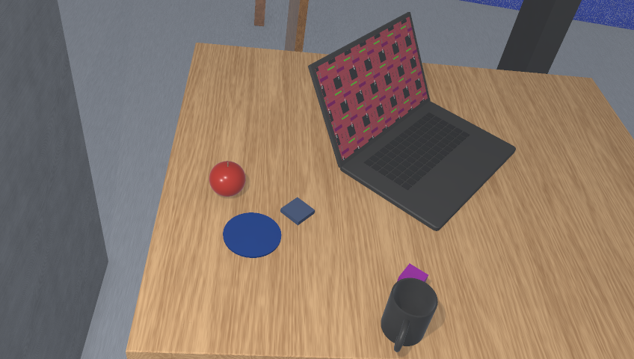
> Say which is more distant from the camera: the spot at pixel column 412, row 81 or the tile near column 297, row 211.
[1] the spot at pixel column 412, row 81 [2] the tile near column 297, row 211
[1] the spot at pixel column 412, row 81
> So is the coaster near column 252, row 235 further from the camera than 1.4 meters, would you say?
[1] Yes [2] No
[2] No
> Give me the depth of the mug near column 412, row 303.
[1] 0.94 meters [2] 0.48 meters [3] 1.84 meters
[1] 0.94 meters
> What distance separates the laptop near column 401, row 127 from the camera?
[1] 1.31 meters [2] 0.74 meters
[1] 1.31 meters
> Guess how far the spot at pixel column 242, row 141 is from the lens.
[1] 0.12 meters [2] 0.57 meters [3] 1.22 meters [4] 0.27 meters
[3] 1.22 meters
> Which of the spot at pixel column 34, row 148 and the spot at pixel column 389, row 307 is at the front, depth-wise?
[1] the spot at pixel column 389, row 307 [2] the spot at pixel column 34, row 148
[1] the spot at pixel column 389, row 307
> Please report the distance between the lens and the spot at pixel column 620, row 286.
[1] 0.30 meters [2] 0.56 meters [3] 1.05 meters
[3] 1.05 meters
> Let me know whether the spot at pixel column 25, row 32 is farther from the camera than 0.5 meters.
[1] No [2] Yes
[2] Yes
